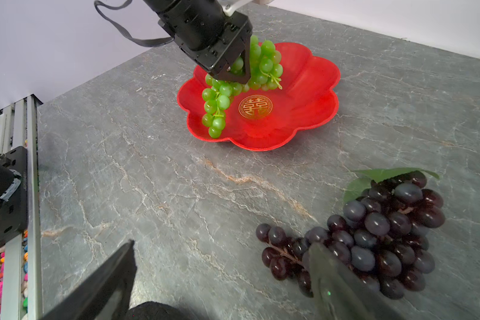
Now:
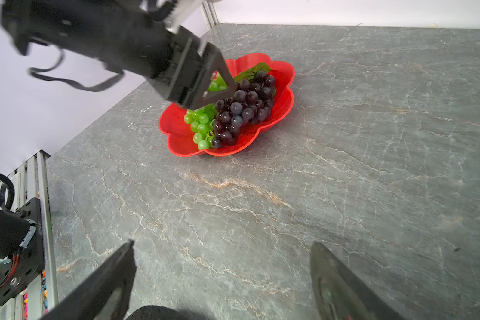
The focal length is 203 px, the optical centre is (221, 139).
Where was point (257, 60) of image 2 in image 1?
[295, 52]
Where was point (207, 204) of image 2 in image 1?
[221, 197]
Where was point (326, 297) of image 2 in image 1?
on the gripper
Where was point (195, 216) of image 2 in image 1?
[207, 208]
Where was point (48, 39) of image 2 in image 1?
moved
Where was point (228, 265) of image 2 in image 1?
[241, 271]
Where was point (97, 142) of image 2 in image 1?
[99, 100]
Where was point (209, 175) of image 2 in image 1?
[226, 165]
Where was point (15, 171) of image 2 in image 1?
[0, 111]
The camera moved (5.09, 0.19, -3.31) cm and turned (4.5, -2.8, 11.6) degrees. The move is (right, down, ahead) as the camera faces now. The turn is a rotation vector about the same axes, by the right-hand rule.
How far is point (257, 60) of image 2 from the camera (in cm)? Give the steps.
In image 1: (295, 52)
Lens distortion: small, but non-square pixels can throw off triangulation
Depth ≈ 41.0 cm
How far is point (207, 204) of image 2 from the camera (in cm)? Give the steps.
In image 1: (221, 197)
Lens distortion: small
Corrected for the turn = (221, 197) rotated by (-4.5, 2.8, -11.6) degrees = (245, 213)
Parallax in x = 245 - 207 = 38 px
Pixels from centre = 245 - 221 = 24 px
Depth = (focal length · move right - pixels from centre · move ahead) / parallax = (203 · 5.09 - 24 · (-3.31)) / 38 = (1033.27 - (-79.44)) / 38 = 1112.71 / 38 = 29.3 cm
